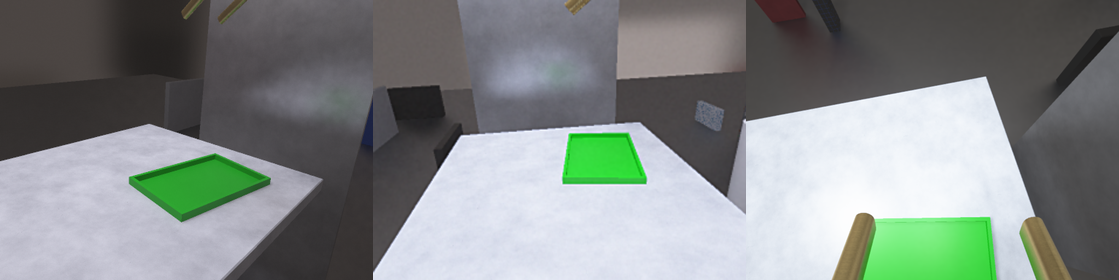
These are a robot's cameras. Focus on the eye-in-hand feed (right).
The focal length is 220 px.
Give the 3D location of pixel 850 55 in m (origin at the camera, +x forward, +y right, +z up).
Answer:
(1.431, -0.531, 0.544)

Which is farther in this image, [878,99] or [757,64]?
[757,64]

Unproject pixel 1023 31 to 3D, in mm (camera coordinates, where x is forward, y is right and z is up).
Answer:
(1468, 601, 710)

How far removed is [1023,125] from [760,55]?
171.3 centimetres

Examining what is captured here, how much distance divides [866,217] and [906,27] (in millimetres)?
1613

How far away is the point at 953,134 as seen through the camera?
47.9 centimetres

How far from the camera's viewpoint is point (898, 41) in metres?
1.464

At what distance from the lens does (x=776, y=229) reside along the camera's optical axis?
1.367 ft

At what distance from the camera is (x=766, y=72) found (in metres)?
1.399

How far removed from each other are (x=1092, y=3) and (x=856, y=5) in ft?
5.405

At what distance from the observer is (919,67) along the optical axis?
1.382 meters

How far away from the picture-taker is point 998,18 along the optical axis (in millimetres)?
1517

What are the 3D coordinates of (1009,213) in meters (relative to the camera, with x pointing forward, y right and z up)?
(0.418, 0.144, -0.138)

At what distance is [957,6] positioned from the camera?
1569 mm

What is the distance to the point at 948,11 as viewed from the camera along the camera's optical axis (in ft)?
5.096

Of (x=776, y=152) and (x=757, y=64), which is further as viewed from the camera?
(x=757, y=64)

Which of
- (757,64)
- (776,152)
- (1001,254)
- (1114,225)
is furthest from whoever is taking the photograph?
(757,64)

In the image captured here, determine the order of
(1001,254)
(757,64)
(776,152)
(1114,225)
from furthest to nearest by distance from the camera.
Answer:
(757,64)
(1114,225)
(776,152)
(1001,254)

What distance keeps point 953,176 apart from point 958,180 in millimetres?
13

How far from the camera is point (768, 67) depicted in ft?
4.630

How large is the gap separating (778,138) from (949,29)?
1.322 m

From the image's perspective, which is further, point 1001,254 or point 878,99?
point 878,99

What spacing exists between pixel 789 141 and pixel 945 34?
1.279 m
